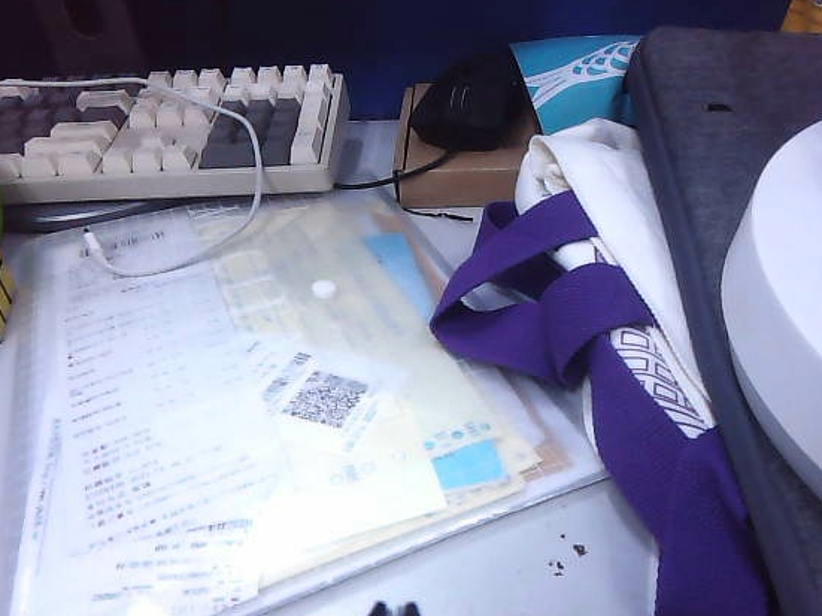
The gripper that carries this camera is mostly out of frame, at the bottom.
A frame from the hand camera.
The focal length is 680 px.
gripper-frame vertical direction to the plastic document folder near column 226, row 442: down
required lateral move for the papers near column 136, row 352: left
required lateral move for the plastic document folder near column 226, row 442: left
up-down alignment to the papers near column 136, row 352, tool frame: down by 3.5 inches
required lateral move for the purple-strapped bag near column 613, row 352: right
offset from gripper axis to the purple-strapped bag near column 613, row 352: right by 2.6 inches, down by 2.2 inches
